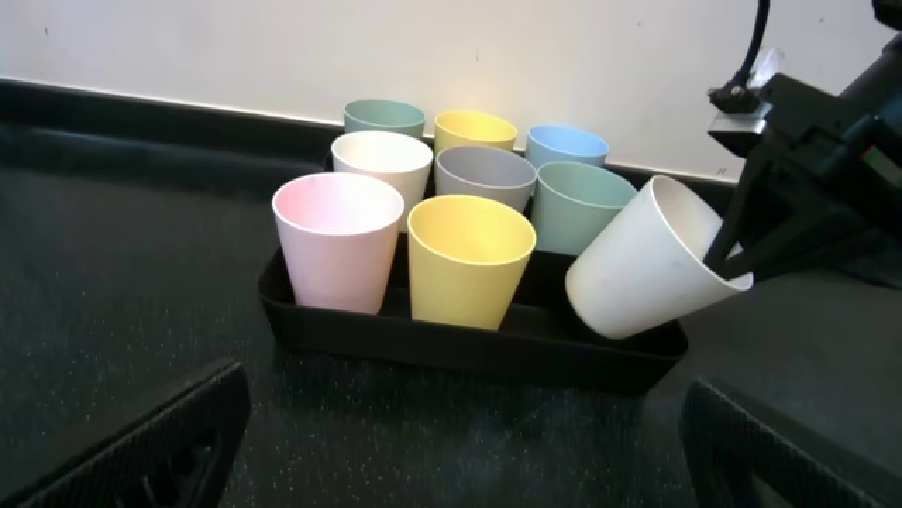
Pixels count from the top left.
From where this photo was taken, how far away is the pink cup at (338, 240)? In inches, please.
10.1 in
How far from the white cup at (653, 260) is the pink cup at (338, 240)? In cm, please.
17.3 cm
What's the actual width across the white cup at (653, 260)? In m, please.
0.068 m
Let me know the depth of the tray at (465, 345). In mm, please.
277 mm
